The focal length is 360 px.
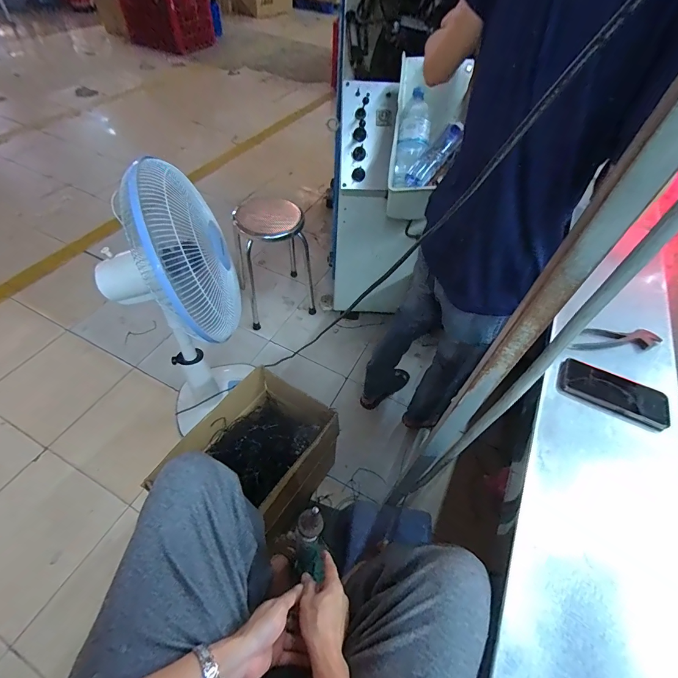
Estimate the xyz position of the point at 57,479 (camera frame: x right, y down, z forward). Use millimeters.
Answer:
(-991, 493, 1258)

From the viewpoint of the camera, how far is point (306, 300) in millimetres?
1801

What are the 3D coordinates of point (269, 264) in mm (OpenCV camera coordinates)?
(-372, -398, 1904)

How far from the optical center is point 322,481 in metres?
1.28

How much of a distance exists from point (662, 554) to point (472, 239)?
561 mm

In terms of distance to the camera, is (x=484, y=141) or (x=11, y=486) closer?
(x=484, y=141)

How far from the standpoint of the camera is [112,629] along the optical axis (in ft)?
1.35

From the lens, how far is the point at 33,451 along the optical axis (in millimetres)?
1275

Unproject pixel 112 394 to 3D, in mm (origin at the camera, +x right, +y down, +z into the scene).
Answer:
(-925, 225, 1459)

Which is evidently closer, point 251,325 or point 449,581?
point 449,581

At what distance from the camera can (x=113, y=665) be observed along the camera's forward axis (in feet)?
1.29

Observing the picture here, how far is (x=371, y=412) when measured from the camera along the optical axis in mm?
1470

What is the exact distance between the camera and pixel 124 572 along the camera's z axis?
45.3 centimetres

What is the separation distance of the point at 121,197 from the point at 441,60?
670mm

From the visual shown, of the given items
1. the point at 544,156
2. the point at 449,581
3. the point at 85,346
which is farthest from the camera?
the point at 85,346

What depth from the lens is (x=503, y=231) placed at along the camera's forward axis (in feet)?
2.08

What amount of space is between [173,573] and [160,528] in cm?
5.8

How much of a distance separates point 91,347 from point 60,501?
658 millimetres

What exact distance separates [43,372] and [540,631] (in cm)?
183.0

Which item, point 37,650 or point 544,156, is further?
point 37,650

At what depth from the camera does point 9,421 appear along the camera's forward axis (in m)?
1.34

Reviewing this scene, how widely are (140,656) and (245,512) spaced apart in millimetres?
212

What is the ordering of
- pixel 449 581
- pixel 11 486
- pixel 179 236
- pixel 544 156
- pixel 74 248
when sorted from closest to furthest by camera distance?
pixel 449 581
pixel 544 156
pixel 179 236
pixel 11 486
pixel 74 248
